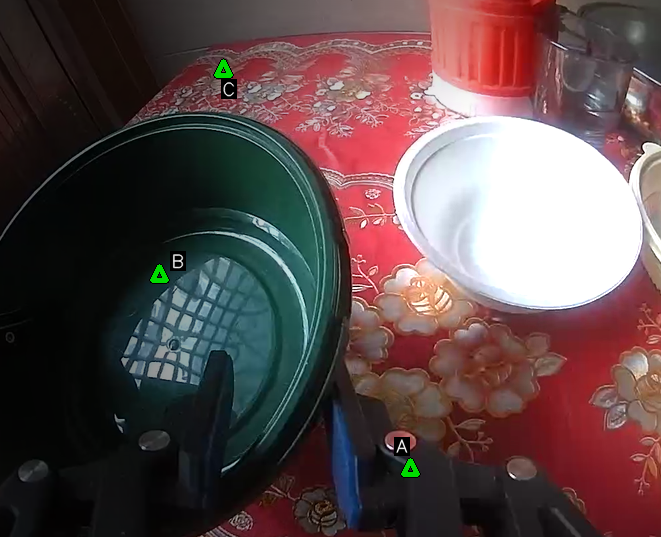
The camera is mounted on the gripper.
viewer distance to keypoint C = 20 inches
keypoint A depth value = 3 inches
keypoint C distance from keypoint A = 22 inches
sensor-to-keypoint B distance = 7 inches
